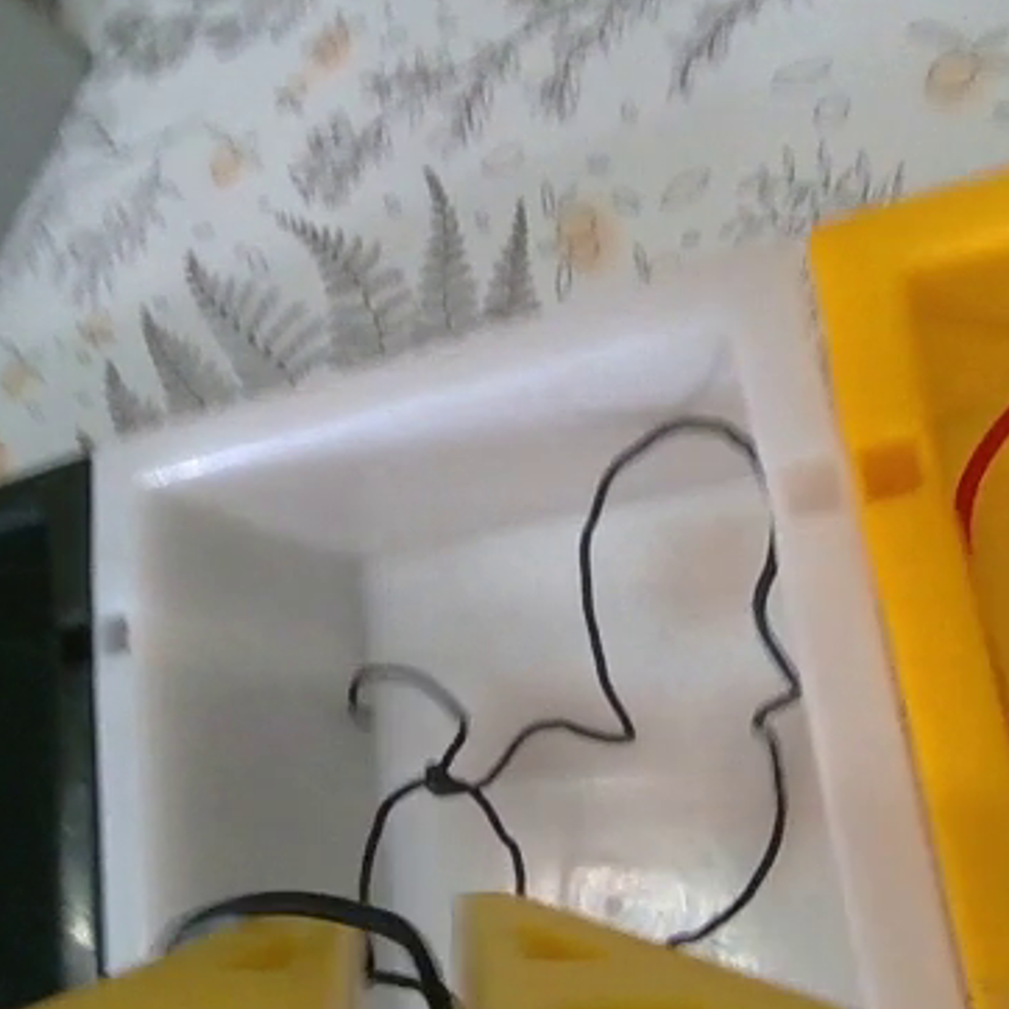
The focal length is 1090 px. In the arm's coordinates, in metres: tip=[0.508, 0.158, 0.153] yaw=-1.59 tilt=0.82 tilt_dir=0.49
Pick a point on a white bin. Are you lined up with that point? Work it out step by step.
White bin: pixel (243, 461)
Spot straight below the gripper: (723, 869)
Error right in the picture ≈ -0.056 m
Error up in the picture ≈ 0.069 m
Picture right, in the arm's axes = (cos(yaw), sin(yaw)) = (cos(-1.59), sin(-1.59)) = (-0.019, -1.000)
Picture up, in the arm's axes = (-sin(yaw), cos(yaw)) = (1.000, -0.019)
Move = error right * picture right + error up * picture up = -0.056 * (-0.019, -1.000) + 0.069 * (1.000, -0.019) = (0.070, 0.055) m
New position = tip + move = (0.508, 0.158) + (0.070, 0.055) = (0.578, 0.213) m
Length of the move = sqrt(0.070^2 + 0.055^2) = 0.089 m
Lined up (within 0.02 m)? 0.089 >= 0.02, so no
